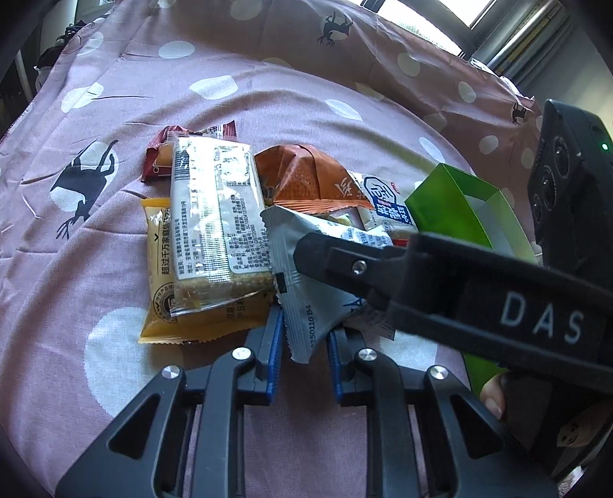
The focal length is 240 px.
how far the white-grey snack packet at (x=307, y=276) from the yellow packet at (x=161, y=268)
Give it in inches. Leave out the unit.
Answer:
2.9
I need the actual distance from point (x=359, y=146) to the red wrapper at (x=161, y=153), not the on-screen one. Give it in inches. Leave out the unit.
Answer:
9.0
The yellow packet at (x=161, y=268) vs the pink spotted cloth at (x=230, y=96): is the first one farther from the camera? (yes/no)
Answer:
No
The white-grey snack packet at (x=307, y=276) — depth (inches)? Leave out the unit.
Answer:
4.0
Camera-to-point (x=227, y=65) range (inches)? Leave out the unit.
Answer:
10.7
